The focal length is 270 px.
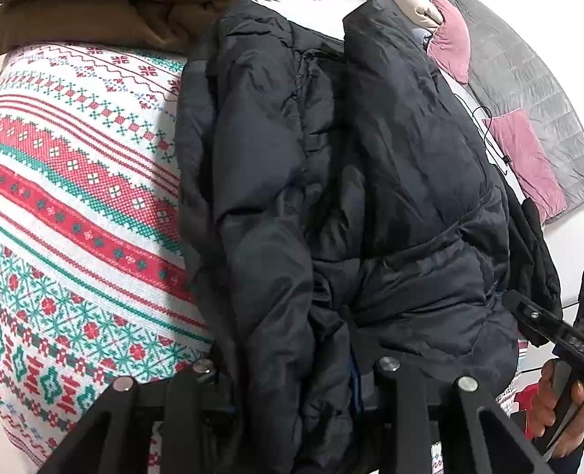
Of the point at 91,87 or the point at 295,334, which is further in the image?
the point at 91,87

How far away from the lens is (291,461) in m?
0.06

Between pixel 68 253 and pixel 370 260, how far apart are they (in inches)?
5.52

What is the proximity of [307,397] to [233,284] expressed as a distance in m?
0.04

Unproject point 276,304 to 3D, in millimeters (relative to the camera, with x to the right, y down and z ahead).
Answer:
(-5, 20, 80)

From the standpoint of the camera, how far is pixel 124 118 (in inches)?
5.16

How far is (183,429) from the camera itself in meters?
0.05

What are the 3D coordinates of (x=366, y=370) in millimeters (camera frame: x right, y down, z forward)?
(23, 40, 74)

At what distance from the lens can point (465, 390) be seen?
0.06 metres

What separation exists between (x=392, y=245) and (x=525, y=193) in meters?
1.57

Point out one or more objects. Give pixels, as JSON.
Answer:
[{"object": "black puffer jacket", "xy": [340, 216]}, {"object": "brown garment", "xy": [98, 10]}]

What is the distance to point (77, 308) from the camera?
8.9cm

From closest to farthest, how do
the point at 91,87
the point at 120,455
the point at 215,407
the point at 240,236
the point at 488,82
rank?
the point at 120,455, the point at 215,407, the point at 240,236, the point at 91,87, the point at 488,82

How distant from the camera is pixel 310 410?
0.07m

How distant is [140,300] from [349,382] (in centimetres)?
9.3

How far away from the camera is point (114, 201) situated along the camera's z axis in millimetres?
115

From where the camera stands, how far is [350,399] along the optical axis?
0.07m
